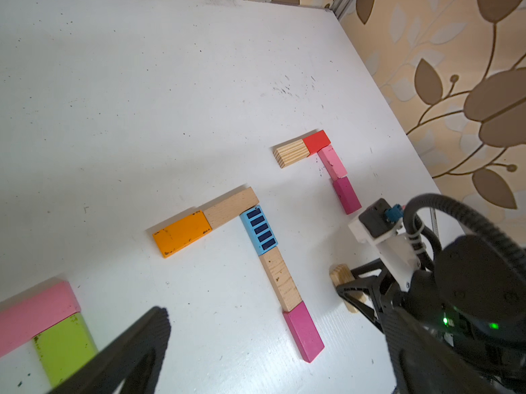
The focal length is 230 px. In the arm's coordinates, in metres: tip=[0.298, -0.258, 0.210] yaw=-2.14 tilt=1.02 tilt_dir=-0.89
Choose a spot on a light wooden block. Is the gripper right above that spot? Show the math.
Light wooden block: pixel (231, 206)
Where the gripper would land: (200, 315)
Gap right in the picture ≈ 0.019 m
Gap up in the picture ≈ 0.119 m
Picture right, in the arm's axes = (cos(yaw), sin(yaw)) = (cos(-2.14), sin(-2.14)) = (-0.539, -0.842)
Picture up, in the arm's axes = (-sin(yaw), cos(yaw)) = (0.842, -0.539)
Move = gap right × picture right + gap up × picture up = 0.019 × (-0.539, -0.842) + 0.119 × (0.842, -0.539) = (0.090, -0.080) m
Goal = tip + move = (0.298, -0.258) + (0.090, -0.080) = (0.388, -0.338) m
Length of the move = √(0.090² + (-0.080)²) = 0.120 m
Lined up (within 0.02 m)? 0.120 ≥ 0.02, so no
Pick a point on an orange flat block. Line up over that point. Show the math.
Orange flat block: pixel (181, 233)
Where the gripper would land: (200, 315)
Gap right in the picture ≈ -0.036 m
Gap up in the picture ≈ 0.078 m
Picture right, in the arm's axes = (cos(yaw), sin(yaw)) = (cos(-2.14), sin(-2.14)) = (-0.539, -0.842)
Picture up, in the arm's axes = (-sin(yaw), cos(yaw)) = (0.842, -0.539)
Move = gap right × picture right + gap up × picture up = -0.036 × (-0.539, -0.842) + 0.078 × (0.842, -0.539) = (0.085, -0.012) m
Goal = tip + move = (0.298, -0.258) + (0.085, -0.012) = (0.383, -0.270) m
Length of the move = √(0.085² + (-0.012)²) = 0.086 m
Lined up before the move (within 0.02 m)? 0.086 ≥ 0.02, so no
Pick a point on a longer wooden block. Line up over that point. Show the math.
Longer wooden block: pixel (280, 283)
Where the gripper would land: (200, 315)
Gap right in the picture ≈ 0.091 m
Gap up in the picture ≈ 0.034 m
Picture right, in the arm's axes = (cos(yaw), sin(yaw)) = (cos(-2.14), sin(-2.14)) = (-0.539, -0.842)
Picture up, in the arm's axes = (-sin(yaw), cos(yaw)) = (0.842, -0.539)
Move = gap right × picture right + gap up × picture up = 0.091 × (-0.539, -0.842) + 0.034 × (0.842, -0.539) = (-0.020, -0.095) m
Goal = tip + move = (0.298, -0.258) + (-0.020, -0.095) = (0.278, -0.353) m
Length of the move = √((-0.020)² + (-0.095)²) = 0.097 m
Lined up before the move (within 0.02 m)? 0.097 ≥ 0.02, so no
